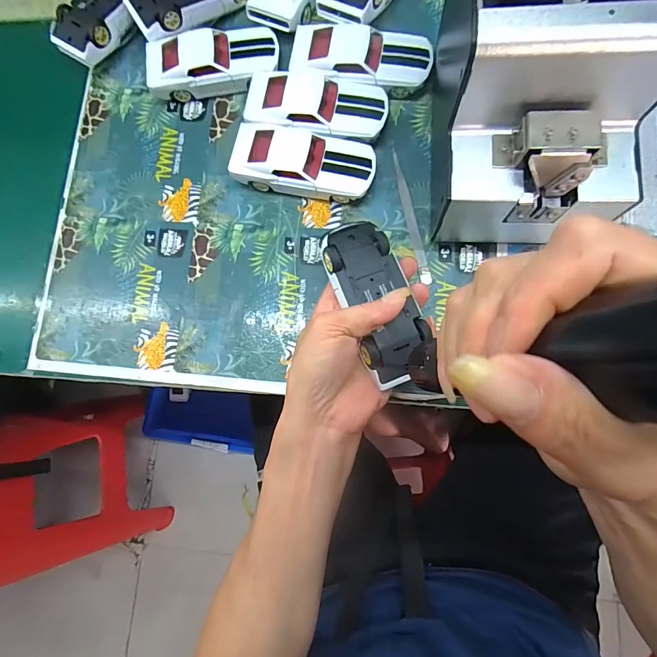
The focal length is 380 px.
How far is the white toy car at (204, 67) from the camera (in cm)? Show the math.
Edge pixels: (145, 64), (278, 62)
True size parallel to the image plane ≈ 12.8 cm
Apparent size = √((278 − 145)² + (64 − 62)²) = 133 px
Distance = focal length × true size / apparent size = 380 × 12.8 / 133 = 36.6 cm
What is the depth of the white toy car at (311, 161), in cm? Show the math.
Edge pixels: (231, 150), (374, 174)
True size parallel to the image plane ≈ 13.2 cm
Apparent size = √((374 − 231)² + (174 − 150)²) = 145 px
Distance = focal length × true size / apparent size = 380 × 13.2 / 145 = 34.6 cm
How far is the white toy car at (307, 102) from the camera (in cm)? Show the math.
Edge pixels: (248, 91), (388, 115)
True size parallel to the image plane ≈ 13.2 cm
Apparent size = √((388 − 248)² + (115 − 91)²) = 142 px
Distance = focal length × true size / apparent size = 380 × 13.2 / 142 = 35.3 cm
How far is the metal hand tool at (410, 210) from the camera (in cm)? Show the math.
Edge pixels: (392, 148), (427, 285)
True size parallel to the image plane ≈ 12.9 cm
Apparent size = √((427 − 392)² + (285 − 148)²) = 141 px
Distance = focal length × true size / apparent size = 380 × 12.9 / 141 = 34.8 cm
